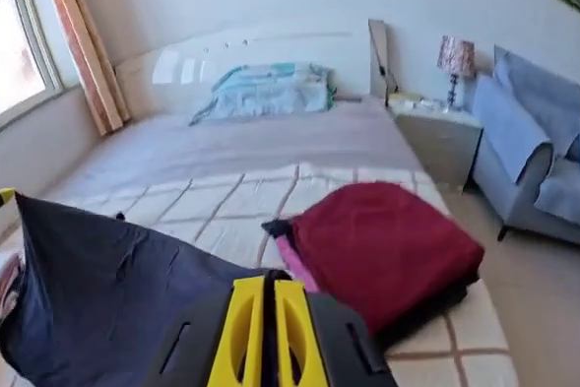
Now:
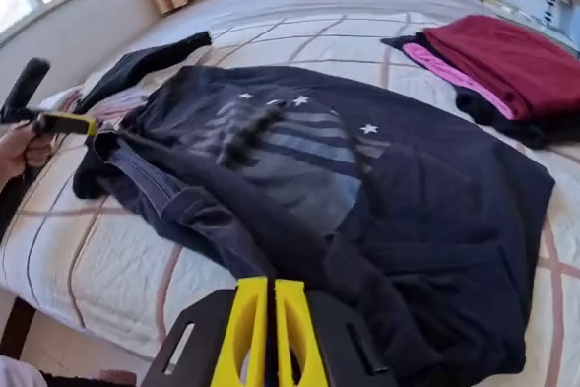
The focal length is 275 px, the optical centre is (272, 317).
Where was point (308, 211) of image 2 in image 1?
out of view
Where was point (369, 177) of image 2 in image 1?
out of view
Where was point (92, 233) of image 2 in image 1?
out of view
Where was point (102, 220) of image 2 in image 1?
out of view
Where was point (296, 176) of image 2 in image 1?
out of view
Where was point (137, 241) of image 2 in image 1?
out of view
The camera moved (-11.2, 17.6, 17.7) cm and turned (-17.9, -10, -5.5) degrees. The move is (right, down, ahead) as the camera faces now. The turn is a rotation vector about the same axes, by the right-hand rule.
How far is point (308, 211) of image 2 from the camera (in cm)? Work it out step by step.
In image 1: out of view, so can't triangulate
Depth by eye ≈ 25.1 cm
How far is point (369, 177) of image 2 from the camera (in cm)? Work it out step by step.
In image 1: out of view, so can't triangulate
Depth by eye ≈ 23.4 cm
